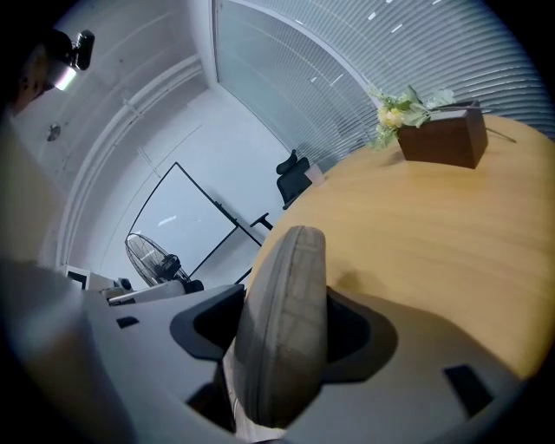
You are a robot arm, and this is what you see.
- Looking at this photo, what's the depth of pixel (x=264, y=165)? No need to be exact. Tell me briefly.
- Close to 148 centimeters.
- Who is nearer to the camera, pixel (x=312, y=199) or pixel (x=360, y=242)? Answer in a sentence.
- It looks like pixel (x=360, y=242) is nearer.
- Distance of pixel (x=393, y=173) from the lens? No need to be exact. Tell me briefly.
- 27 centimeters or so.
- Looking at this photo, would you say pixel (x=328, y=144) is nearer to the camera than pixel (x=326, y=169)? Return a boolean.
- true
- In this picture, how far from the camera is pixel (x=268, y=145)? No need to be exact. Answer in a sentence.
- The depth is 144 centimeters.
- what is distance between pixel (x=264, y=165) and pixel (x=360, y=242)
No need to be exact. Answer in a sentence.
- I get 149 centimeters.
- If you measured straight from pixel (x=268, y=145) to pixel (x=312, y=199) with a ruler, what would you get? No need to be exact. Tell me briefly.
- Straight line: 124 centimeters.
